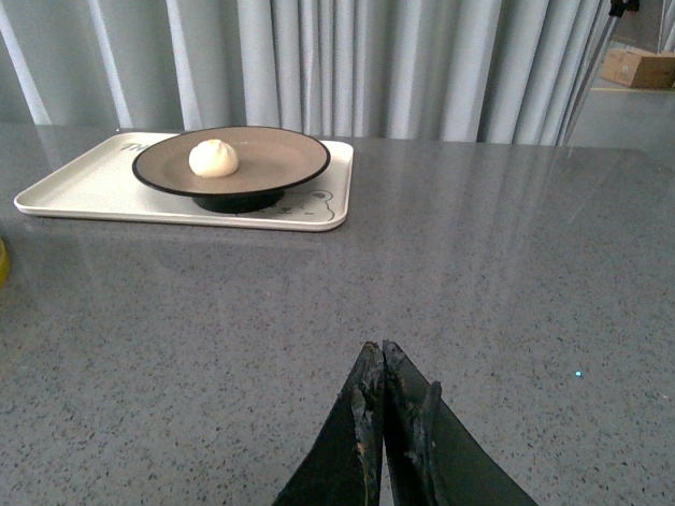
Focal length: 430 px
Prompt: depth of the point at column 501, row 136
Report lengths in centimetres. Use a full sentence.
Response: The distance from the camera to the point at column 501, row 136 is 74.8 cm.

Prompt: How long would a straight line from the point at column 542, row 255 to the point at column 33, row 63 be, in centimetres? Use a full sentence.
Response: A straight line from the point at column 542, row 255 to the point at column 33, row 63 would be 80.2 cm long.

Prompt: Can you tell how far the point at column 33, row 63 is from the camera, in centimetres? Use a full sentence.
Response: The z-distance from the camera to the point at column 33, row 63 is 68.4 cm.

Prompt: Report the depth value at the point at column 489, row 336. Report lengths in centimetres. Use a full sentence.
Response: From the lens, the point at column 489, row 336 is about 32.8 cm away.

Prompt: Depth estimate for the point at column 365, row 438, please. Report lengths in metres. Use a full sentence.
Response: The estimated depth of the point at column 365, row 438 from the camera is 0.067 m.

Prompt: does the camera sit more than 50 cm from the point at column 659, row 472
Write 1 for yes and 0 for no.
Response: 0

